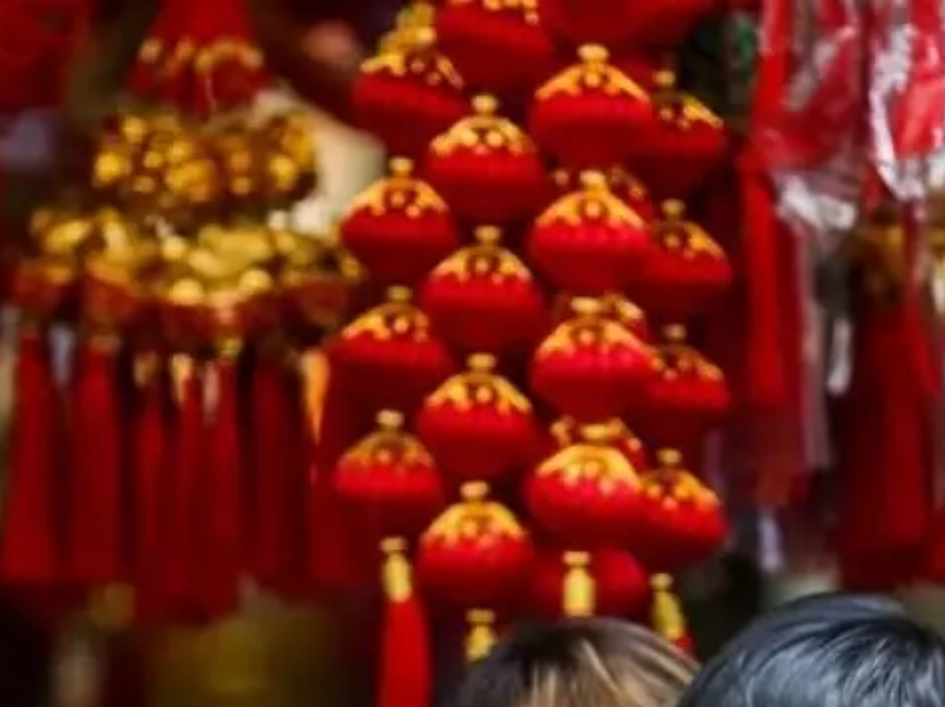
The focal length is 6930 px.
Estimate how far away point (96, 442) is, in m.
4.963
